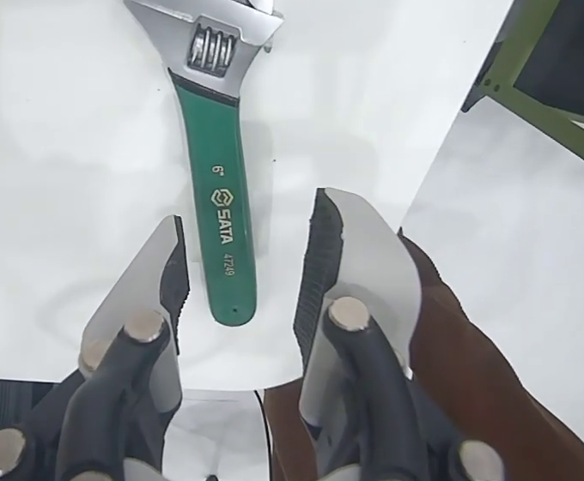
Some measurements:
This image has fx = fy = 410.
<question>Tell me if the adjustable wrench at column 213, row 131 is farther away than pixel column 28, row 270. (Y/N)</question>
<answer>N.</answer>
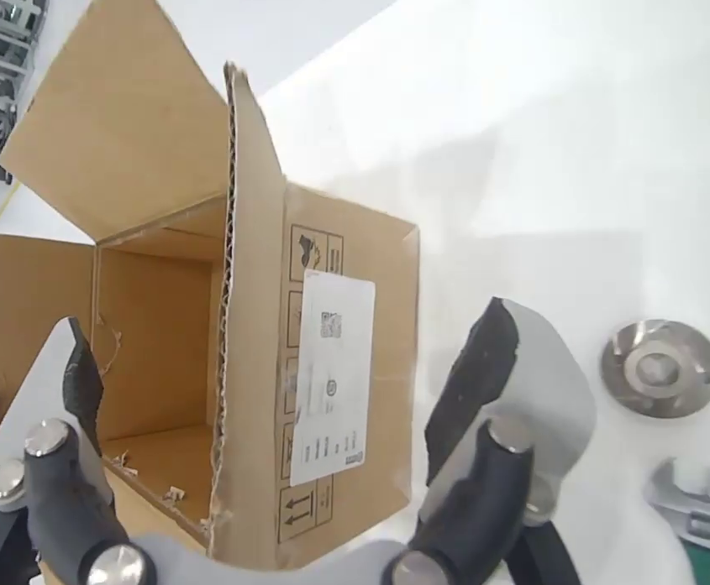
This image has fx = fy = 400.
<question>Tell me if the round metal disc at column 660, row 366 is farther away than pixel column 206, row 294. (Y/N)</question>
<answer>N.</answer>
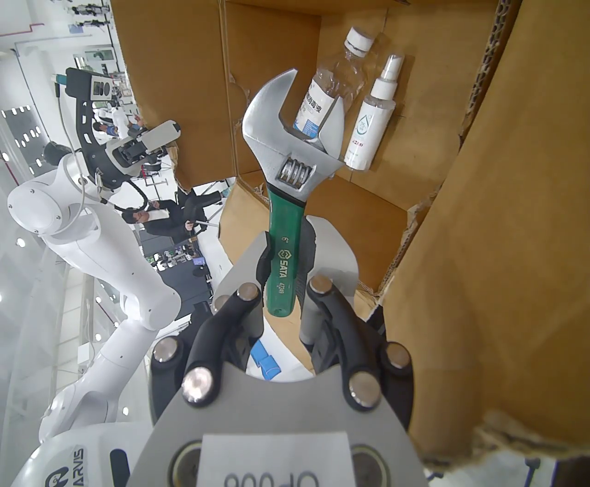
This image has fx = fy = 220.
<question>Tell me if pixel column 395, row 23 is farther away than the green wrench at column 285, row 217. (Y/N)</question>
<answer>Y.</answer>
